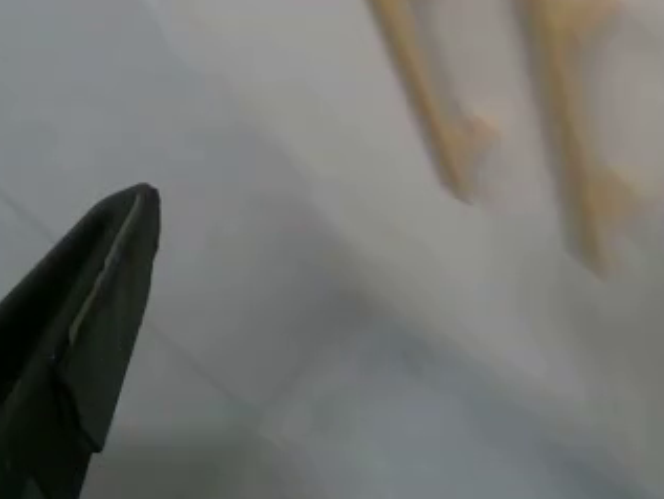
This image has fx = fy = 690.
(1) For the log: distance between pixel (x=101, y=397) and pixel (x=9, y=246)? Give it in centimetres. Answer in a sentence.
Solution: From pixel (x=101, y=397) to pixel (x=9, y=246) it is 58.5 centimetres.
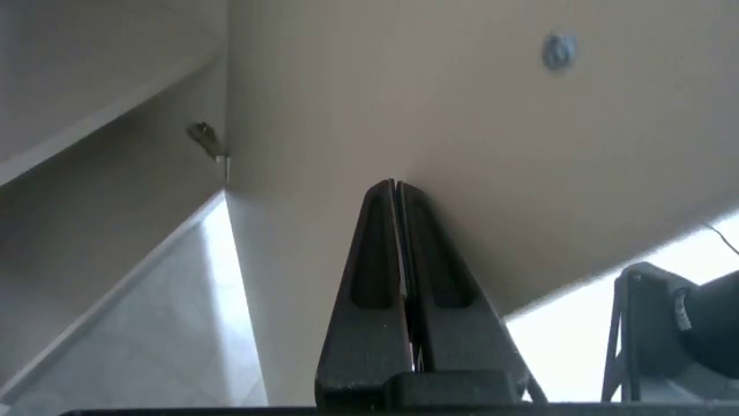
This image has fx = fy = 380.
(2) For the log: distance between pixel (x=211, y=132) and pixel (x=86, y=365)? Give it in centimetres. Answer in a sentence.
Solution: From pixel (x=211, y=132) to pixel (x=86, y=365) it is 38.8 centimetres.
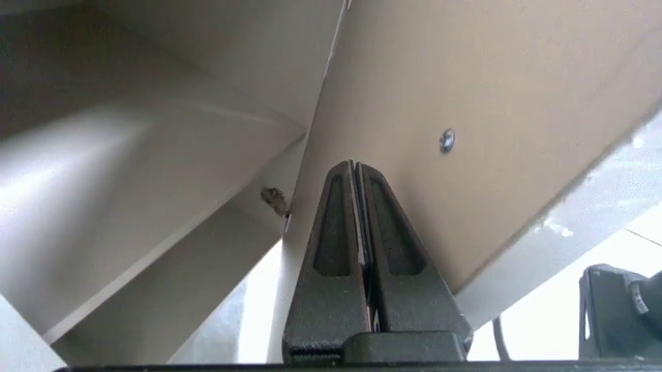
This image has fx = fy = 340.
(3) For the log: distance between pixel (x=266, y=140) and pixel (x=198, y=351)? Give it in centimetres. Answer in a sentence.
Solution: From pixel (x=266, y=140) to pixel (x=198, y=351) it is 43.3 centimetres.
